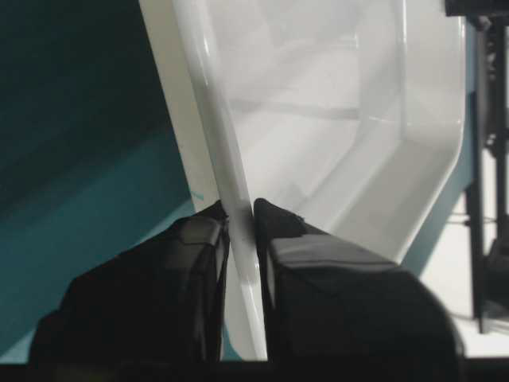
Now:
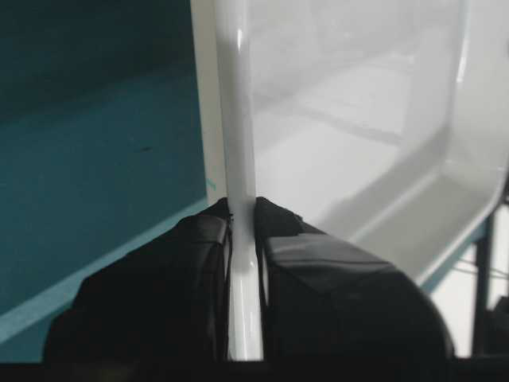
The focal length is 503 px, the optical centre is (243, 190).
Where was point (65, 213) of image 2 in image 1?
[52, 227]
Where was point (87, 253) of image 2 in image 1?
[87, 270]
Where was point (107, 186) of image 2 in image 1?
[94, 185]
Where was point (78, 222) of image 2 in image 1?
[69, 234]
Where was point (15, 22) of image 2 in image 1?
out of view
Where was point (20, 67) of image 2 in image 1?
out of view
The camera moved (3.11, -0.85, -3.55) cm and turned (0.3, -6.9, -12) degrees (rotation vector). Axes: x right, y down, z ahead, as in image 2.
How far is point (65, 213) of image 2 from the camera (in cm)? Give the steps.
Match in image 1: (52, 227)
Lens distortion: small
Without the rotation = (52, 227) rotated by (-0.3, 6.9, 12) degrees = (115, 195)
Disparity in x = 115 - 65 = 50 px
Pixels from centre = 115 - 243 = -128 px
Depth = (focal length * move right - pixels from centre * move ahead) / disparity = (503 * 3.11 - (-128) * (-3.55)) / 50 = (1564.33 - 454.4) / 50 = 1109.93 / 50 = 22.2 cm
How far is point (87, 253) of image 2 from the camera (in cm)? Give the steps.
Match in image 1: (87, 270)
Lens distortion: small
Without the rotation = (87, 270) rotated by (-0.3, 6.9, 12) degrees = (138, 243)
Disparity in x = 138 - 87 = 51 px
Pixels from centre = 138 - 243 = -105 px
Depth = (focal length * move right - pixels from centre * move ahead) / disparity = (503 * 3.11 - (-105) * (-3.55)) / 51 = (1564.33 - 372.75) / 51 = 1191.58 / 51 = 23.4 cm
